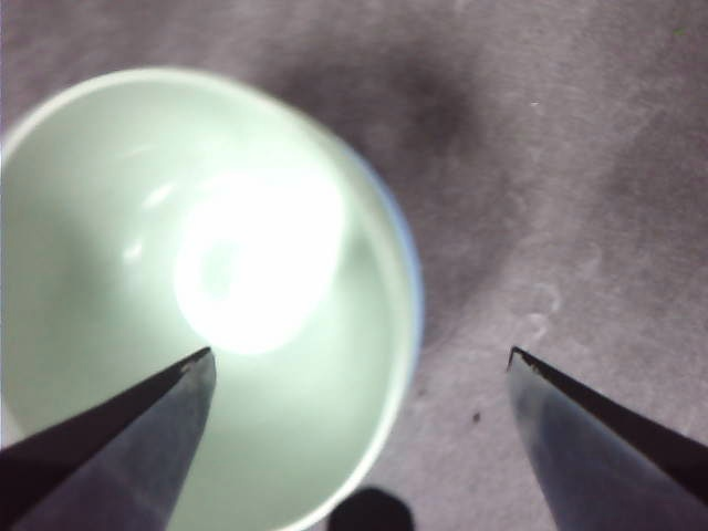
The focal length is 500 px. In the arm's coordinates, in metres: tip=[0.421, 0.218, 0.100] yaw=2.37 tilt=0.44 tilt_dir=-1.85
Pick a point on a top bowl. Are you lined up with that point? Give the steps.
Top bowl: pixel (200, 288)
Going straight down, the gripper lands at: (381, 344)
Offset right in the image: about -0.085 m
Offset up in the image: about 0.015 m
Image right, in the arm's axes = (cos(yaw), sin(yaw)) = (cos(2.37), sin(2.37)) = (-0.717, 0.697)
Image up, in the arm's axes = (-sin(yaw), cos(yaw)) = (-0.697, -0.717)
Move = offset right * image right + offset up * image up = -0.085 * (-0.717, 0.697) + 0.015 * (-0.697, -0.717) = (0.050, -0.070) m
Goal = tip + move = (0.421, 0.218) + (0.050, -0.070) = (0.471, 0.148) m
Distance to move = sqrt(0.050^2 + (-0.070)^2) = 0.086 m
Lined up (within 0.02 m)? 0.086 >= 0.02, so no
